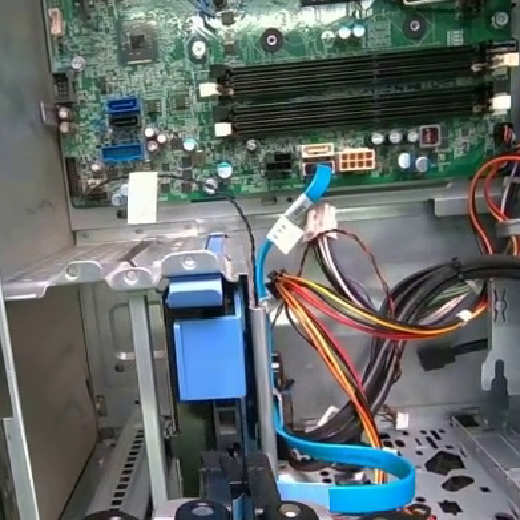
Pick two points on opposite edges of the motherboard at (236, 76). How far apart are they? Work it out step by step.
Actual size ≈ 23.5 cm
Endpoints: (53, 76), (507, 76)
Apparent size = 507 − 53 = 454 px
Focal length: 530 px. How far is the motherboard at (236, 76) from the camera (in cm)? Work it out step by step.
Distance from the camera = focal length × actual size / apparent size = 530 × 23.5 / 454 = 27.4 cm
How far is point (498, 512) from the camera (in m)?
0.238
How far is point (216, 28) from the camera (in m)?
0.279
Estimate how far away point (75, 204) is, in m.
0.299
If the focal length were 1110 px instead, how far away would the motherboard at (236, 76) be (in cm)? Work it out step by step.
Distance from the camera = focal length × actual size / apparent size = 1110 × 23.5 / 454 = 57.5 cm
